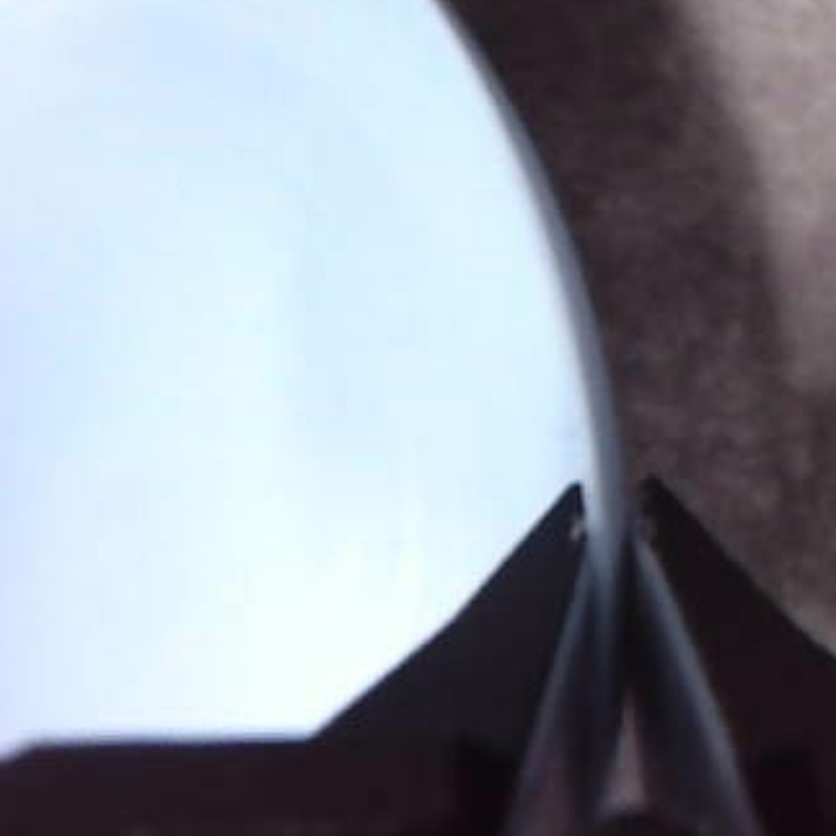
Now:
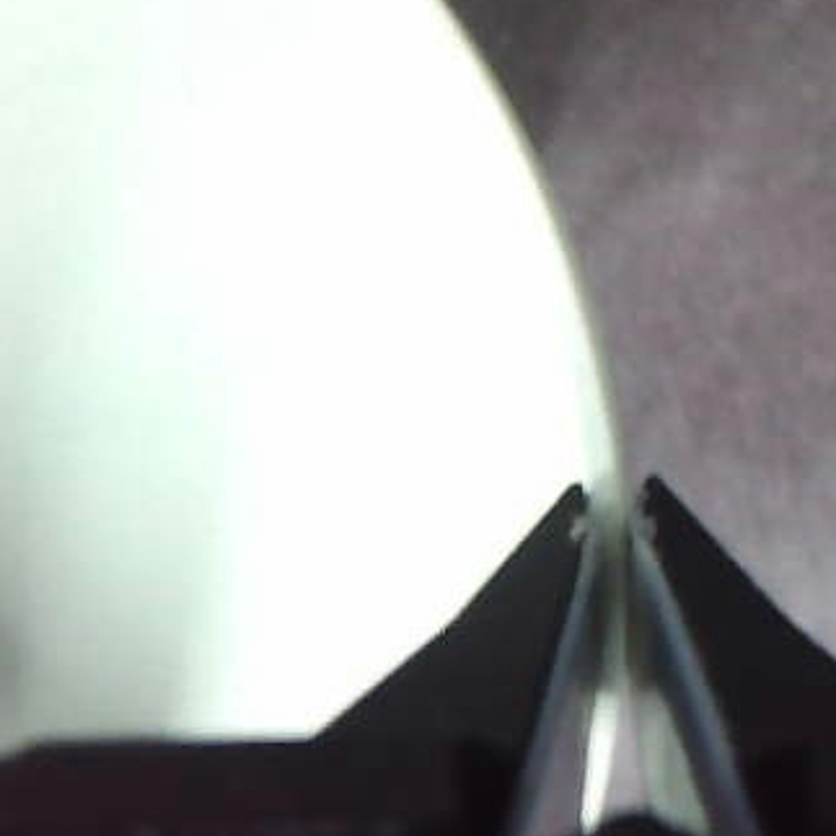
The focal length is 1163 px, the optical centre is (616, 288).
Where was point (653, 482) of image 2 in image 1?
on the gripper
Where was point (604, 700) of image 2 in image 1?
moved
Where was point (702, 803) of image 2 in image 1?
on the gripper
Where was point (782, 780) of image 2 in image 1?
on the gripper
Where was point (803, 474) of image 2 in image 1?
hidden
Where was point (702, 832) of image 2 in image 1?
on the gripper
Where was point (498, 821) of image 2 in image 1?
on the gripper
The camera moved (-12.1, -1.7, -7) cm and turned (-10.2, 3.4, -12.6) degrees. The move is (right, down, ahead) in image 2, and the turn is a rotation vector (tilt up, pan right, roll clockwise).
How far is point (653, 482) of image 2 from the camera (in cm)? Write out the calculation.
Match in image 1: it moves with the camera, so can't triangulate
Depth by eye ≈ 13.0 cm
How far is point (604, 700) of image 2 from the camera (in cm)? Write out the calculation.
Match in image 1: it moved, so can't triangulate
Depth by eye ≈ 11.6 cm
